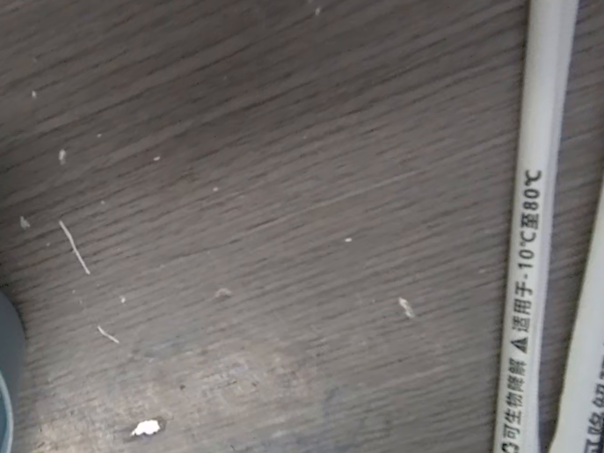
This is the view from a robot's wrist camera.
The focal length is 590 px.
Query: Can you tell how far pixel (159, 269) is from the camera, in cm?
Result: Roughly 16.5 centimeters.
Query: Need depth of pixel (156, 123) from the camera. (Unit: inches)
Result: Roughly 6.1 inches.
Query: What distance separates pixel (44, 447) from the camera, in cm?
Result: Roughly 17.2 centimeters.
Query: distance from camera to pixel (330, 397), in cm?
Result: Roughly 18.2 centimeters.
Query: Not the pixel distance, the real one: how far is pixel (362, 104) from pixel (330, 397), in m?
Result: Roughly 0.078 meters.
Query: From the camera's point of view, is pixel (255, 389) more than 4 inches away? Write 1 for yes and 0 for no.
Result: 1
